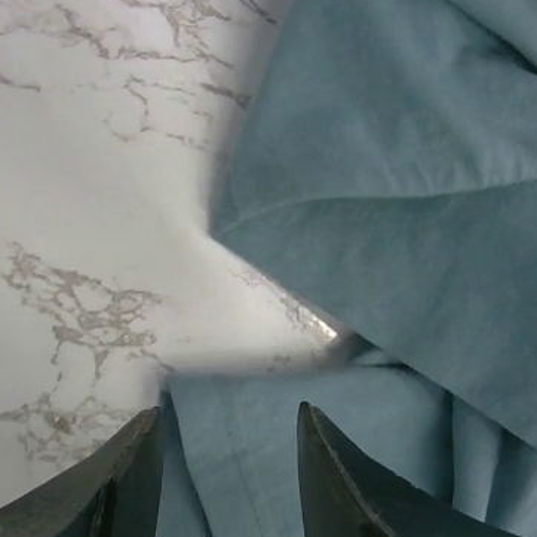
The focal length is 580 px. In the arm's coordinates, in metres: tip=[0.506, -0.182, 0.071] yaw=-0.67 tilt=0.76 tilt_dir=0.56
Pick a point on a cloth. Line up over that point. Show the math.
Cloth: pixel (465, 171)
Spot straight below the gripper: (187, 382)
Gap right in the image ~ 0.078 m
Gap up in the image ~ 0.066 m
Image right, in the arm's axes = (cos(yaw), sin(yaw)) = (cos(-0.67), sin(-0.67)) = (0.784, -0.621)
Image up, in the arm's axes = (-sin(yaw), cos(yaw)) = (0.621, 0.784)
Move = gap right * image right + gap up * image up = 0.078 * (0.784, -0.621) + 0.066 * (0.621, 0.784) = (0.102, 0.003) m
New position = tip + move = (0.506, -0.182) + (0.102, 0.003) = (0.608, -0.179) m
Distance to move = sqrt(0.102**2 + 0.003**2) = 0.102 m
Lined up to begin with (within 0.02 m)? 0.102 >= 0.02, so no
